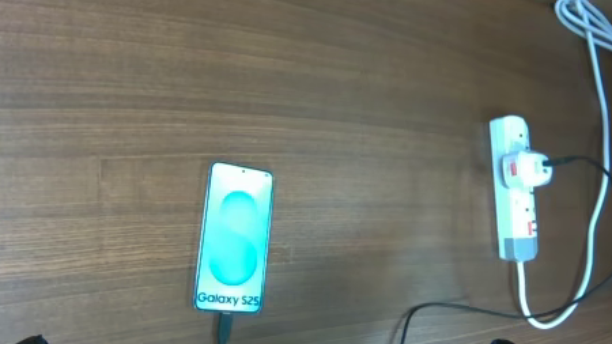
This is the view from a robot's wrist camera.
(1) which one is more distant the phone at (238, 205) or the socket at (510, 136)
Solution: the socket
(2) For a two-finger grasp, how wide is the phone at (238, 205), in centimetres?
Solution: approx. 6.9 centimetres
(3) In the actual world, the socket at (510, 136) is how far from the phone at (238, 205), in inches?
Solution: approx. 16.5 inches
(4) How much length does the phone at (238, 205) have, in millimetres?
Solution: approx. 143 millimetres
